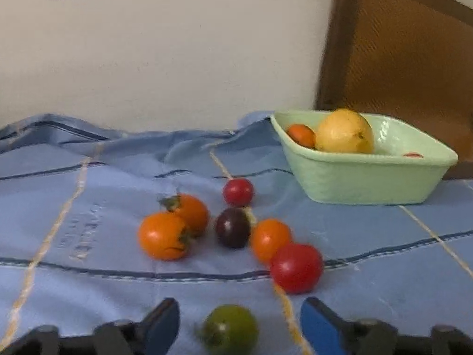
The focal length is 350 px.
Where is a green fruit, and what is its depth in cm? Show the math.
Position in the image: (227, 332)
Opposite edges: (207, 348), (254, 317)
Span in the image = √((254 − 207)² + (348 − 317)²) = 56 px
Real span ≈ 2.6 cm
Depth = focal length × real span ÷ span in the image = 350 × 2.6 ÷ 56 = 16.2 cm
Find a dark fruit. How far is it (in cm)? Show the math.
Position in the image: (232, 225)
Opposite edges: (232, 207), (232, 248)
Span in the image = 248 − 207 = 41 px
Real span ≈ 2.8 cm
Depth = focal length × real span ÷ span in the image = 350 × 2.8 ÷ 41 = 23.9 cm
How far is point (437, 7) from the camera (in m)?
0.40
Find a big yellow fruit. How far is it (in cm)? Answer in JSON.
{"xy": [344, 130], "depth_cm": 33.7}
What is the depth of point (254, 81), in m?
0.43
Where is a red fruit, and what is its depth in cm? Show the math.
Position in the image: (295, 269)
Opposite edges: (282, 288), (311, 245)
Span in the image = √((311 − 282)² + (288 − 245)²) = 52 px
Real span ≈ 3.0 cm
Depth = focal length × real span ÷ span in the image = 350 × 3.0 ÷ 52 = 20.2 cm
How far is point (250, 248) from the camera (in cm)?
23.9
